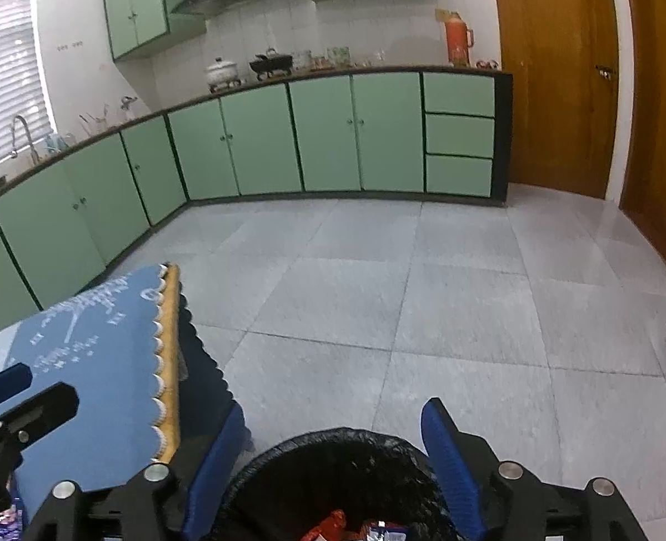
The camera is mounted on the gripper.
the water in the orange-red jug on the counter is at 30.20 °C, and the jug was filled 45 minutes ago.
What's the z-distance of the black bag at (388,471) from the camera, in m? 0.42
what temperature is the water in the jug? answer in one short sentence the water in the jug is at 30.20 °C.
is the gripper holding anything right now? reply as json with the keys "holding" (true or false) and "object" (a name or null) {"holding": false, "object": null}
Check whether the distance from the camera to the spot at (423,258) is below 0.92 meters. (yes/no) no
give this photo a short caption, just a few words kitchen with green cabinets and tiled floor
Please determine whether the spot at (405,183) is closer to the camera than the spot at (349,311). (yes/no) no
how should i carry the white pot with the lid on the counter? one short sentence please keep it level and grip the pot itself so the lid doesn't slide off.
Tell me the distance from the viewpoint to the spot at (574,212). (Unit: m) 1.71
